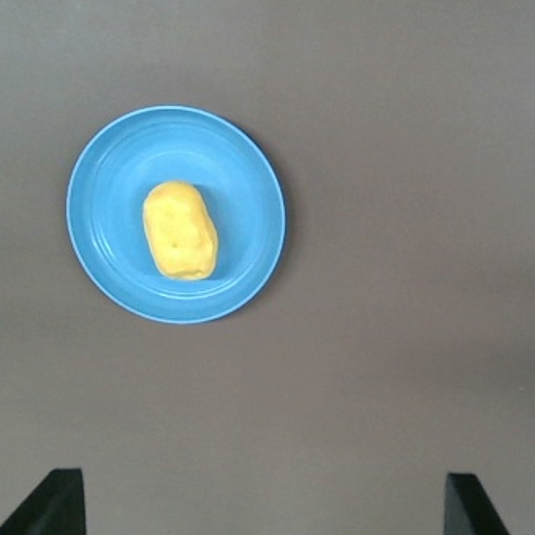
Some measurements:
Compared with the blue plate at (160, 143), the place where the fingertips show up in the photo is lower.
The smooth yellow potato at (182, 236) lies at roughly 21 in from the camera.
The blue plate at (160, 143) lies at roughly 22 in from the camera.
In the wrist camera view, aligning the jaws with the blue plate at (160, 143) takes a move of 5 in left and 5 in up.
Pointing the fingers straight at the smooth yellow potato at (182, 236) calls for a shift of 4 in left and 2 in up.
